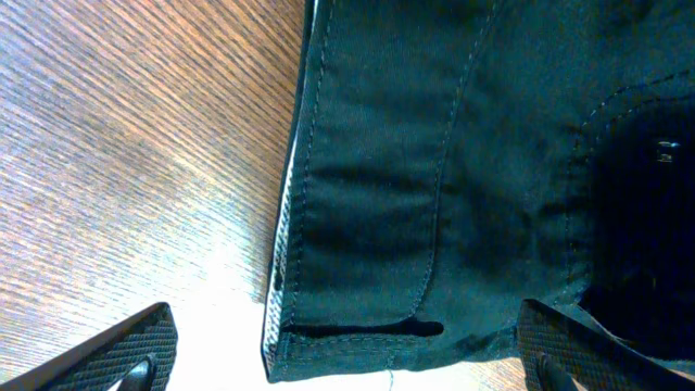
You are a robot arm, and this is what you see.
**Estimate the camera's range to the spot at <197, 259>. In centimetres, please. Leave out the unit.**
12.2

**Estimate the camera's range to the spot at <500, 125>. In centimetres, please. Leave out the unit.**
13.2

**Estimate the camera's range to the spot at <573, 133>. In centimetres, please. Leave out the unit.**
14.3

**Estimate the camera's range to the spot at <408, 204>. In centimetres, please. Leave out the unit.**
13.4

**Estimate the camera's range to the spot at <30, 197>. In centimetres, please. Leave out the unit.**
9.8

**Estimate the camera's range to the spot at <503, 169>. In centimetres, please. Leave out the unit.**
14.2

